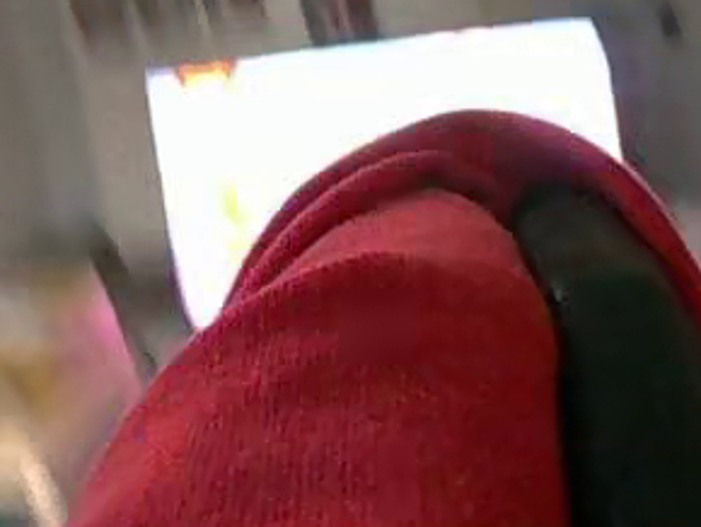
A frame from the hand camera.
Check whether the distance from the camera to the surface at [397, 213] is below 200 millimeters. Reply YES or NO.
YES

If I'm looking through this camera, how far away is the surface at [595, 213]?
85 millimeters

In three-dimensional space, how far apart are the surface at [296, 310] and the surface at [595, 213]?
32 millimeters

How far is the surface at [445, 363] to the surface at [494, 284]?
7 millimeters

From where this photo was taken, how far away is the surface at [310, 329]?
66 millimeters

